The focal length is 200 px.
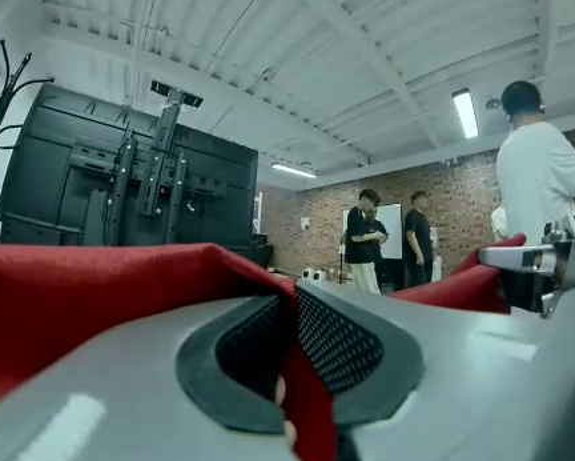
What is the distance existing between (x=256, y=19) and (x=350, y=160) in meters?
3.394

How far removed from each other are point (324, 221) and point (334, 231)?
36.4 centimetres

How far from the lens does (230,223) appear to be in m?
1.003

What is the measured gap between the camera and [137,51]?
1.188m

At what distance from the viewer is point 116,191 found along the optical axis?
561 mm

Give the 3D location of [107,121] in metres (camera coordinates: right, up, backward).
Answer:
(-0.772, 0.414, -0.587)

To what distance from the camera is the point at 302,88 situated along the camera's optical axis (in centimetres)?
195.4

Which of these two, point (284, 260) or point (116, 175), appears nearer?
point (116, 175)

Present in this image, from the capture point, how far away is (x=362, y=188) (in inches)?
153.33

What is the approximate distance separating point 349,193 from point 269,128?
2193 mm

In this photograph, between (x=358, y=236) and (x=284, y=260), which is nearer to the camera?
(x=358, y=236)

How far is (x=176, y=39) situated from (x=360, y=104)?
89.82 inches

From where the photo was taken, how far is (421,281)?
7.805ft

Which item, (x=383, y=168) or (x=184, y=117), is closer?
(x=184, y=117)

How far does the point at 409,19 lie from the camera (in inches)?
35.47

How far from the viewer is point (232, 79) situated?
1.809 meters

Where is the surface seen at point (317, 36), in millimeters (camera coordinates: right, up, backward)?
(276, 1664, -1226)
